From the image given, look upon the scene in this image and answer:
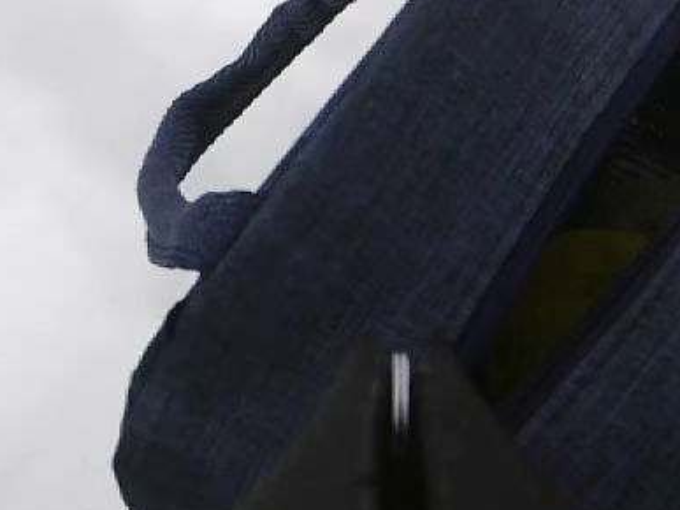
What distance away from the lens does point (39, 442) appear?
1.319 ft

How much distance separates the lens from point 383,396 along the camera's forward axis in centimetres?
10.0

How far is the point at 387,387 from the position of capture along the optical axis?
0.102 meters

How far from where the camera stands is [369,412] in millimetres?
96

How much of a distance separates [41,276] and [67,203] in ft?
0.134

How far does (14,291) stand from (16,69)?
0.466ft

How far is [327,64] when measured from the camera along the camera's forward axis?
44.1 centimetres

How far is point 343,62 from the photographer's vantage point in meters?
0.438

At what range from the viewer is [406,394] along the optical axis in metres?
0.102

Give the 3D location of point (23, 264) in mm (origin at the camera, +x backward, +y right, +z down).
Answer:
(-446, -157, 4)

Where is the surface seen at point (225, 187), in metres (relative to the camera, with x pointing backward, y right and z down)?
(-0.429, -0.056, -0.033)

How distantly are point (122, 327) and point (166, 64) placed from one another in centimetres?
15.1

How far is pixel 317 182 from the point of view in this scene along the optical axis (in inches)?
7.22

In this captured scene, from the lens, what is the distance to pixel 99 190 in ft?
1.480

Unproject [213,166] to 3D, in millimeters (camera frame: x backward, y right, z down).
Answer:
(-436, -63, -45)
